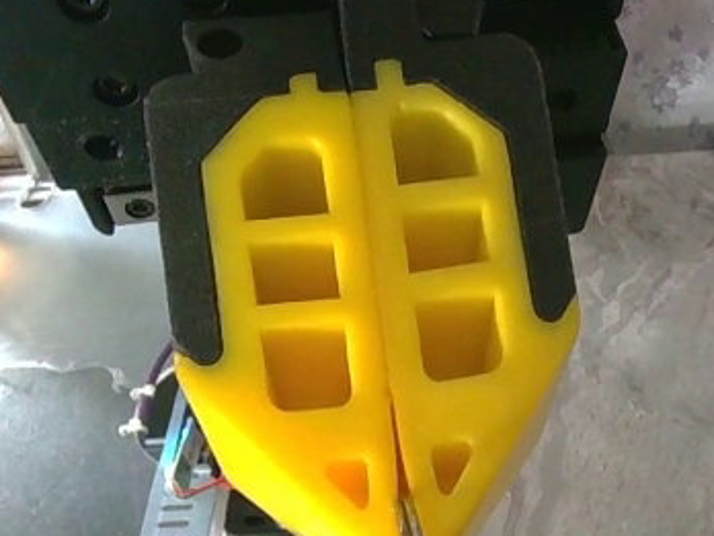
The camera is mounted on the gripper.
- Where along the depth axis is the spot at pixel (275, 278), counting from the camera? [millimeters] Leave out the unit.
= 104
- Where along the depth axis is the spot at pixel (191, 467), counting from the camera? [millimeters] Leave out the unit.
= 469
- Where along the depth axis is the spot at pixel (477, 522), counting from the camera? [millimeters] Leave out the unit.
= 96
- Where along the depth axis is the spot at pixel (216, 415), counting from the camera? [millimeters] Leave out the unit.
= 96
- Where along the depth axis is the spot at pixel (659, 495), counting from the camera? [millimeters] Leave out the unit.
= 416
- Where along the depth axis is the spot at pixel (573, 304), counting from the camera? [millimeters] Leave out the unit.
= 100
